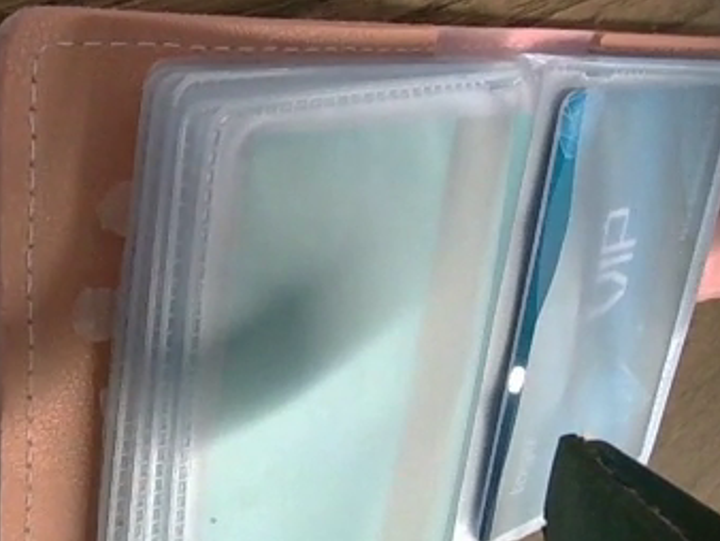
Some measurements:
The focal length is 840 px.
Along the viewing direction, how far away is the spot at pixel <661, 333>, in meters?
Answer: The spot at pixel <661, 333> sits about 0.18 m away.
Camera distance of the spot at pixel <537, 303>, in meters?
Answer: 0.15 m or so.
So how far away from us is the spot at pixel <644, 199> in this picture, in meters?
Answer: I'd estimate 0.16 m.
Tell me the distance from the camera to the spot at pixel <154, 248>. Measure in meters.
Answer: 0.09 m from the camera.
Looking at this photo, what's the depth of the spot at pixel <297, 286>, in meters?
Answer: The spot at pixel <297, 286> sits about 0.10 m away.
